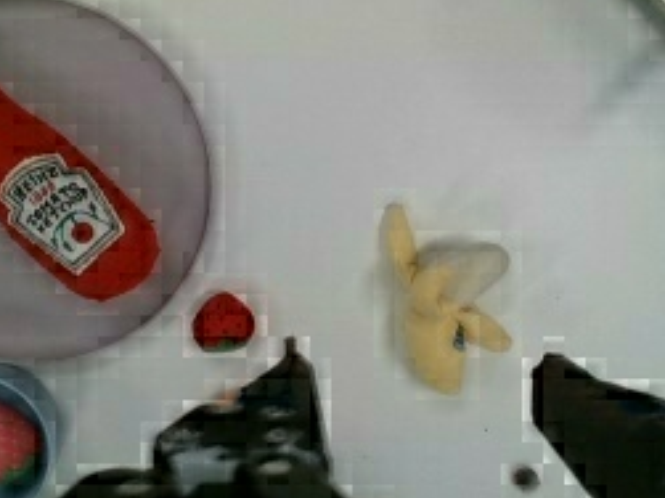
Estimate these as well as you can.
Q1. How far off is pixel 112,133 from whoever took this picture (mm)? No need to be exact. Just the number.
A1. 566

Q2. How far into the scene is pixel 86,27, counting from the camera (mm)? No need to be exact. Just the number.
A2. 564

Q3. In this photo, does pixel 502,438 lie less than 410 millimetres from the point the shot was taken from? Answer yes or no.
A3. No

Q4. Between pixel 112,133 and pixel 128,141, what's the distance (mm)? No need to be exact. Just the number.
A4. 12

